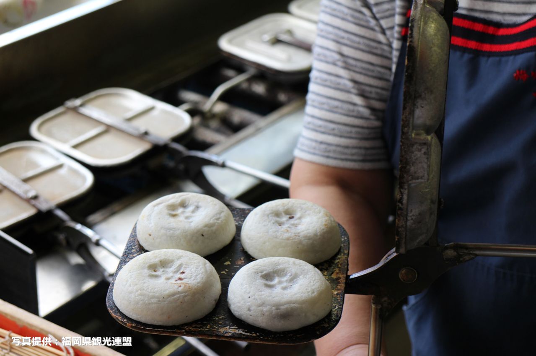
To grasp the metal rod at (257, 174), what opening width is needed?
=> 0.8 cm
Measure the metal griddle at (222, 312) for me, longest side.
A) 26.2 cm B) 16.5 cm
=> B
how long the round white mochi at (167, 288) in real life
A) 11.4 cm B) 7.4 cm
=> B
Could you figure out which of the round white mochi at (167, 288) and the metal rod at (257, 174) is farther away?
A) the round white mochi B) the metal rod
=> B
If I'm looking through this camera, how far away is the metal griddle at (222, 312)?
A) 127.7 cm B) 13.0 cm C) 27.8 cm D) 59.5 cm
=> D
